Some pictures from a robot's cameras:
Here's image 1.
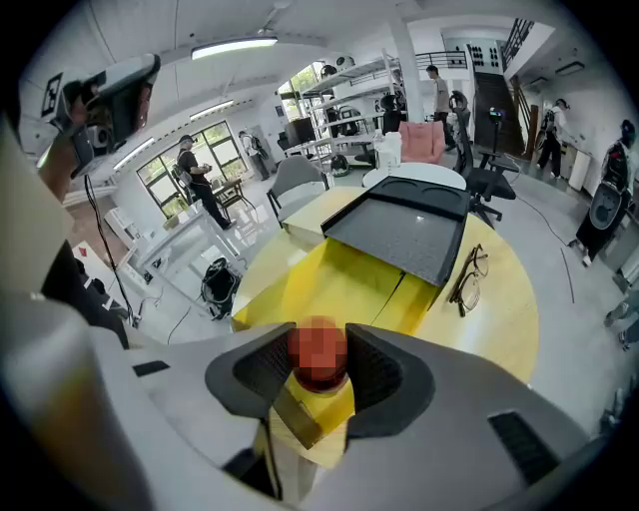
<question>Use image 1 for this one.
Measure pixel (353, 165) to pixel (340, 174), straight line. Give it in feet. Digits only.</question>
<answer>1.5</answer>
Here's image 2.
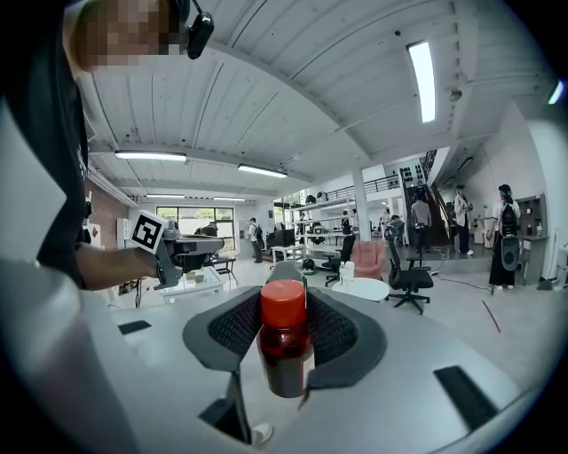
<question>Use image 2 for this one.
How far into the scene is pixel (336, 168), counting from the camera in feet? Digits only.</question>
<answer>11.6</answer>
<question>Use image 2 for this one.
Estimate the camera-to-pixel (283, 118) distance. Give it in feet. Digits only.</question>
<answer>5.7</answer>
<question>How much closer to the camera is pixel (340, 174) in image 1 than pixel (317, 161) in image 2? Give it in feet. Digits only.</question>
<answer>1.6</answer>
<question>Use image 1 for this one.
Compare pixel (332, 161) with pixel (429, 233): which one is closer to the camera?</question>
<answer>pixel (429, 233)</answer>
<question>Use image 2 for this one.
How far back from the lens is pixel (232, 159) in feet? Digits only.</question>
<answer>8.7</answer>
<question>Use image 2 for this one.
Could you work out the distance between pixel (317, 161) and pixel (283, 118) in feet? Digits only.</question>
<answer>5.7</answer>
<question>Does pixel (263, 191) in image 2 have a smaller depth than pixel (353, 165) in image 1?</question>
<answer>no</answer>
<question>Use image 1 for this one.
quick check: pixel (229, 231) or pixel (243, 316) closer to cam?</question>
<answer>pixel (243, 316)</answer>
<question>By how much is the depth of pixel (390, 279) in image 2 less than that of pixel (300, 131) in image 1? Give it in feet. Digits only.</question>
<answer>3.0</answer>
